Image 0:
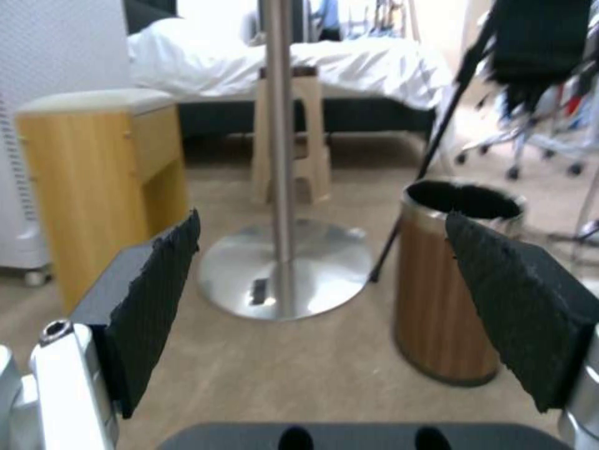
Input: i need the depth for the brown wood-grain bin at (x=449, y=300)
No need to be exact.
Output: Approx. 0.52 m
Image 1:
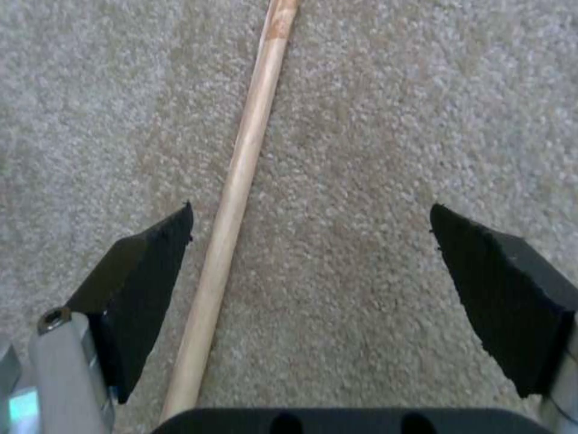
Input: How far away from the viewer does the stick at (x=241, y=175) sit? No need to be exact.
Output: Approx. 0.16 m
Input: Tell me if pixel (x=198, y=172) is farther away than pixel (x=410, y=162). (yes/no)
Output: Yes
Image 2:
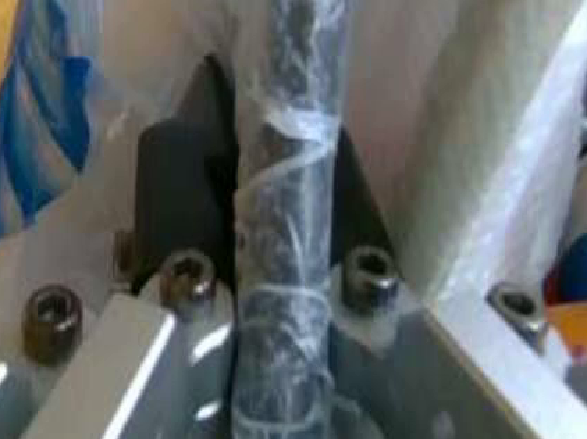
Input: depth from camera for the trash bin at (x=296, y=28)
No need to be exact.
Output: Approx. 0.10 m
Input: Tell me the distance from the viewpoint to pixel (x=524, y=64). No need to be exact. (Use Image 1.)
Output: Approx. 0.15 m
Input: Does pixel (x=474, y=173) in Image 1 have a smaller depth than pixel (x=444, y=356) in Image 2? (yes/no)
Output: No
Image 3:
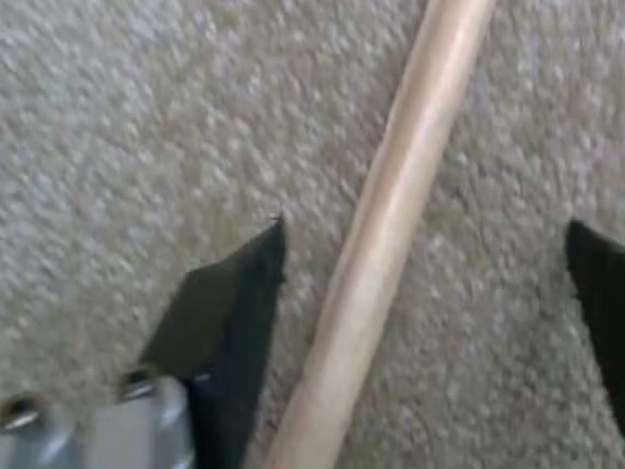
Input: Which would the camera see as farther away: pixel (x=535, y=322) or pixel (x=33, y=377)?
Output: Pixel (x=33, y=377)
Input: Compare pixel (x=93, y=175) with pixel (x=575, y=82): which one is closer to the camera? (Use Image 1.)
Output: Pixel (x=575, y=82)
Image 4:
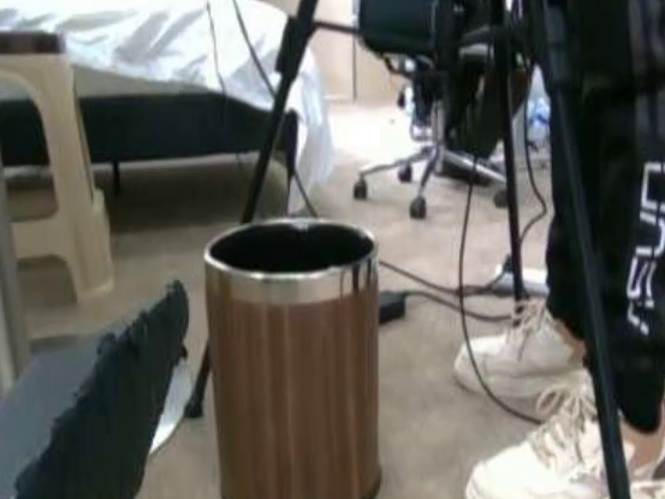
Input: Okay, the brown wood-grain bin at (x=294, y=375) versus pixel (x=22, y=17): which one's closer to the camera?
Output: The brown wood-grain bin at (x=294, y=375)
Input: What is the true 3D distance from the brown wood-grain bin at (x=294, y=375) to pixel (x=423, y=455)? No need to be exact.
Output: Approx. 0.26 m
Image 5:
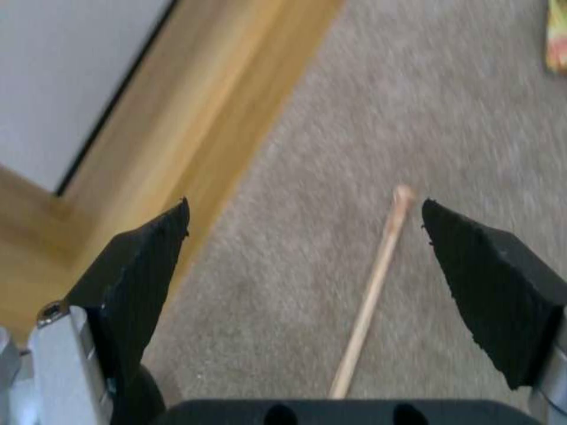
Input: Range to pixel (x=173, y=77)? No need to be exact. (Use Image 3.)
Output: Approx. 0.16 m
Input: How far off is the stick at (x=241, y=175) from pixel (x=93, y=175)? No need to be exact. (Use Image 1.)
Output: Approx. 0.11 m
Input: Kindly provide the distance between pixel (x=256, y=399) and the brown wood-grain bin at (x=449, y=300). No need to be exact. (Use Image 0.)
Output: Approx. 0.37 m
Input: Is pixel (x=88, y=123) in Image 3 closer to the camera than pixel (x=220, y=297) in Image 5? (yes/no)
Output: Yes
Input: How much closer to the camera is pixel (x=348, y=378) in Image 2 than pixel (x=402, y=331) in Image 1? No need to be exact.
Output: 0.04 m
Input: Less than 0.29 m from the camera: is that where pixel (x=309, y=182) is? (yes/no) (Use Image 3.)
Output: Yes
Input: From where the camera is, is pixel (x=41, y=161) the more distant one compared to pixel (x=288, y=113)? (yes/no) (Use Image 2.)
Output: Yes
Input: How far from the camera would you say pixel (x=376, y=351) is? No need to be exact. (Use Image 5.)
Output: Approx. 0.28 m
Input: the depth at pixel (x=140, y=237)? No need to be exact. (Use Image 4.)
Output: Approx. 1.84 m
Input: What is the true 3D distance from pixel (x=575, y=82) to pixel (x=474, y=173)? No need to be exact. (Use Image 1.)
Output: Approx. 0.06 m
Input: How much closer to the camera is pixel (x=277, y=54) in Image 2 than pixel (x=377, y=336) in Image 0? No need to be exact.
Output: 0.58 m
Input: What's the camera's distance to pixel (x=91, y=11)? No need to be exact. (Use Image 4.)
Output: Approx. 1.70 m
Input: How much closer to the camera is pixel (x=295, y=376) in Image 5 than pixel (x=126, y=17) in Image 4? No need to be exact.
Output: 1.40 m
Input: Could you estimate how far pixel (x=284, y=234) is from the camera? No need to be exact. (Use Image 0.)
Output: Approx. 0.93 m
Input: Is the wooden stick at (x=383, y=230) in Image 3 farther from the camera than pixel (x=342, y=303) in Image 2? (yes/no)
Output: Yes
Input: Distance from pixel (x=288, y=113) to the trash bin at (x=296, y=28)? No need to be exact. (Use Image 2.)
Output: Approx. 0.01 m
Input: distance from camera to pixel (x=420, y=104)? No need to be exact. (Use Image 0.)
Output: Approx. 1.59 m
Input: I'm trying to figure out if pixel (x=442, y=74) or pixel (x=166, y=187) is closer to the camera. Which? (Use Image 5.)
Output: Pixel (x=442, y=74)
